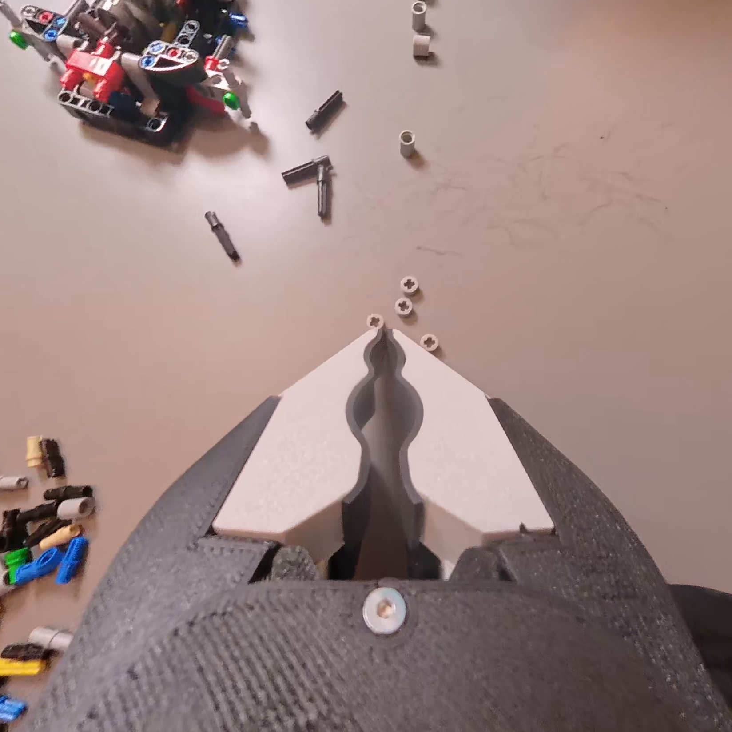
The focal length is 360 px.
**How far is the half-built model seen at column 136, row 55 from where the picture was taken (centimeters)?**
16.9 cm

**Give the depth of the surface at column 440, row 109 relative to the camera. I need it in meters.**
0.173 m

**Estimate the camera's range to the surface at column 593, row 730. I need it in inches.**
1.5 in

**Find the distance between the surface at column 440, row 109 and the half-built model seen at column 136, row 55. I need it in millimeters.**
141 mm

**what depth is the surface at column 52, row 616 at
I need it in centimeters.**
14.8 cm

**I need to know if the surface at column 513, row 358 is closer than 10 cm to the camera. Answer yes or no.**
no

